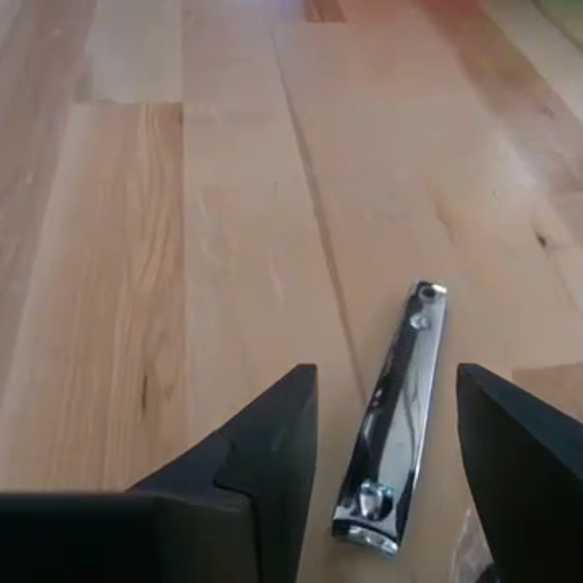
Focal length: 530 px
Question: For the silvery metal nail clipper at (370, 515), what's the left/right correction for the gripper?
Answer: 0.5 cm to the left.

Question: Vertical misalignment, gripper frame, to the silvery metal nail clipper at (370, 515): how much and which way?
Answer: 2.2 cm down.

